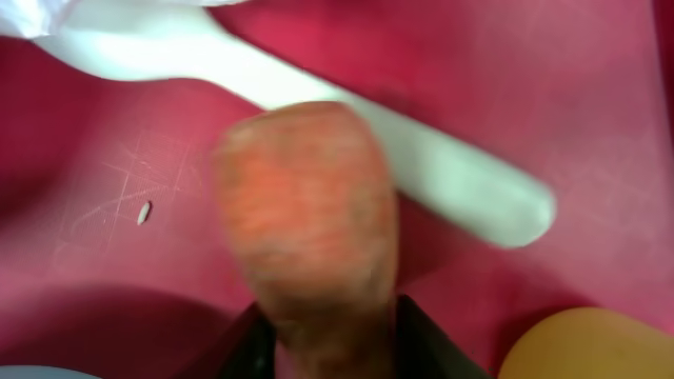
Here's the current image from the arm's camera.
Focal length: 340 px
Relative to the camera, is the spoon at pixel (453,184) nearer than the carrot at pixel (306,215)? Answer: no
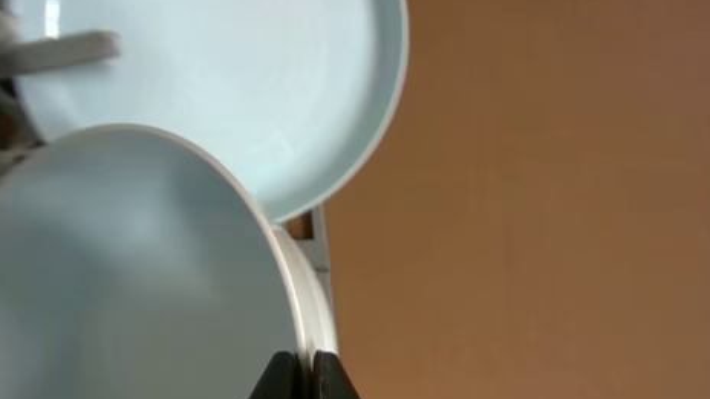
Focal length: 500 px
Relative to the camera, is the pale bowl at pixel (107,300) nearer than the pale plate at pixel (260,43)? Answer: yes
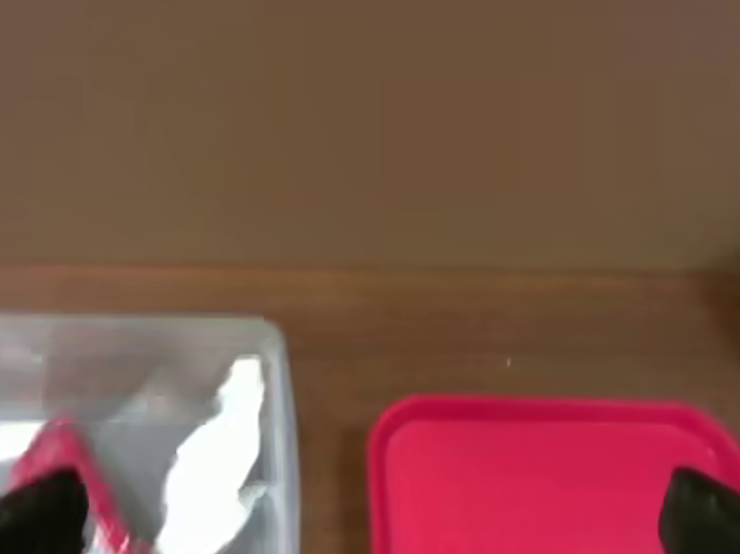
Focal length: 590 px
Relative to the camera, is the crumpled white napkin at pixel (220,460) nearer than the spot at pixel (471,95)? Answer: yes
